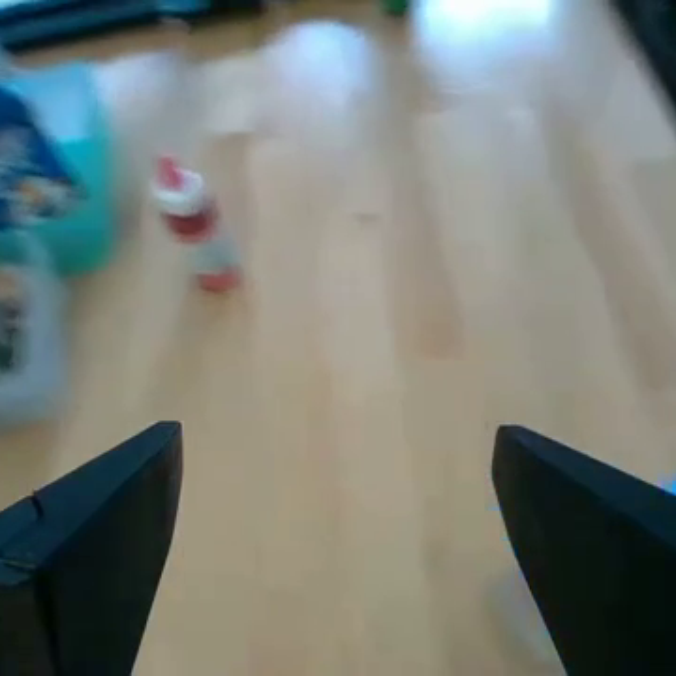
Query: left or right: gripper position relative to the red-capped bottle in the image?
Result: right
Query: Assess: does a 40cm forward motion of the gripper take the fingertips past the red-capped bottle?
Result: yes
